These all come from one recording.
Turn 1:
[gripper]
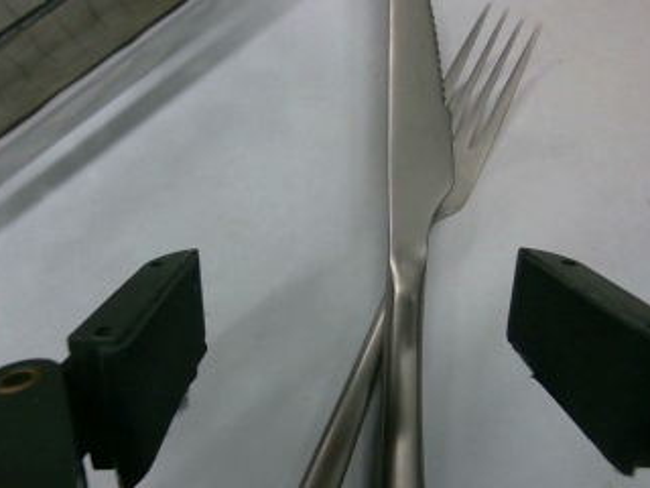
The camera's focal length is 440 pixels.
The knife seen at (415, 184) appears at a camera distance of 134mm.
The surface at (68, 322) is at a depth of 137mm.
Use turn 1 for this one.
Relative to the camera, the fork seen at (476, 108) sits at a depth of 150mm.
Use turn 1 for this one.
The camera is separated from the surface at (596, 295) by 74mm.
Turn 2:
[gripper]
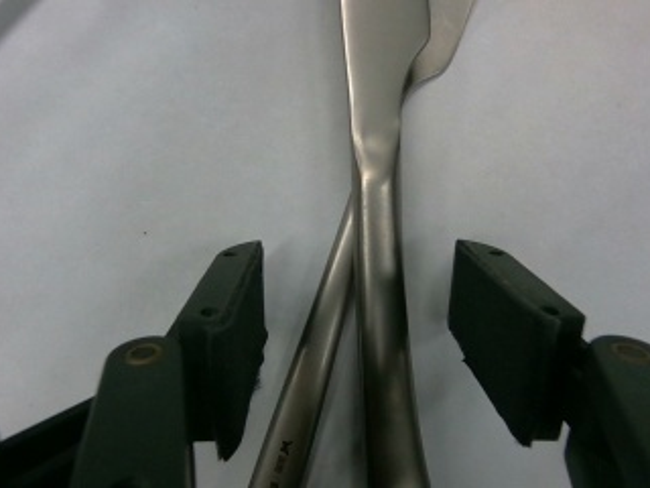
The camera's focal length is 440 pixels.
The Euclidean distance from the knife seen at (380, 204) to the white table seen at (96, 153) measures 76mm.
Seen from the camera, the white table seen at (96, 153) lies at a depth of 116mm.
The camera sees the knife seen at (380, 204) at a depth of 104mm.
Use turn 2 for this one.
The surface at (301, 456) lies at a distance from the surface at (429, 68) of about 103mm.
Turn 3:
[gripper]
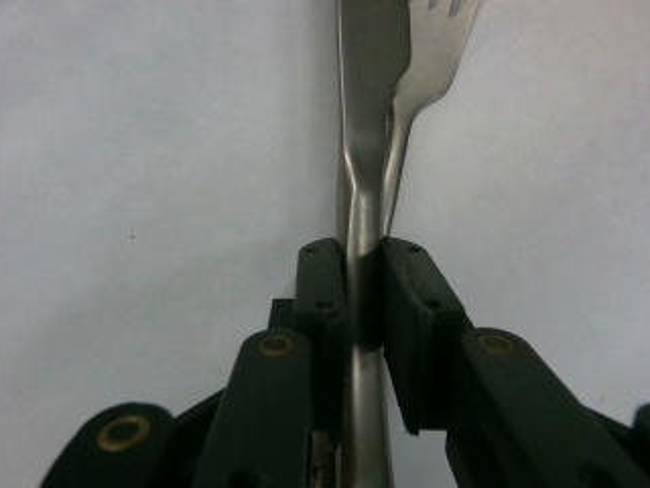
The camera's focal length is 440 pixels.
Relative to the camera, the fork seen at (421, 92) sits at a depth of 101mm.
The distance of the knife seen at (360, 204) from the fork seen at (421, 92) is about 30mm.
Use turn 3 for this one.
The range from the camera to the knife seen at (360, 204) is 96mm.
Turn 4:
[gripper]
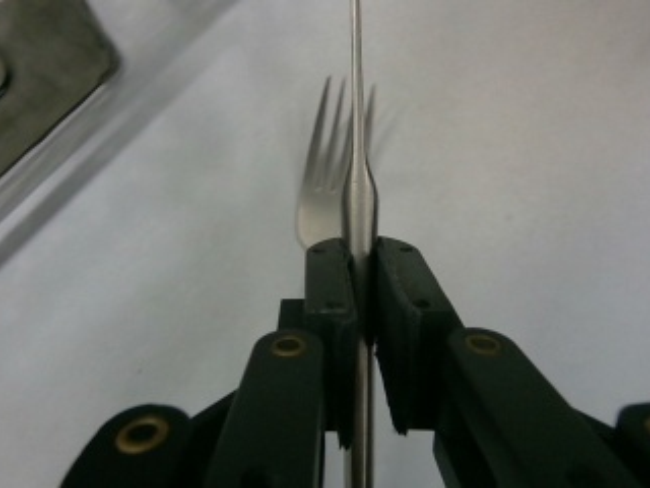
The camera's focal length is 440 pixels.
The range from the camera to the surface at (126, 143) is 172mm.
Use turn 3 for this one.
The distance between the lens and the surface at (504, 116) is 122mm.
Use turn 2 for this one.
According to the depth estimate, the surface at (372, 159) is 108mm from the camera.
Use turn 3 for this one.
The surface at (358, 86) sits 93mm from the camera.
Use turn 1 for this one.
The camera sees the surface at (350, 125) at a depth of 149mm.
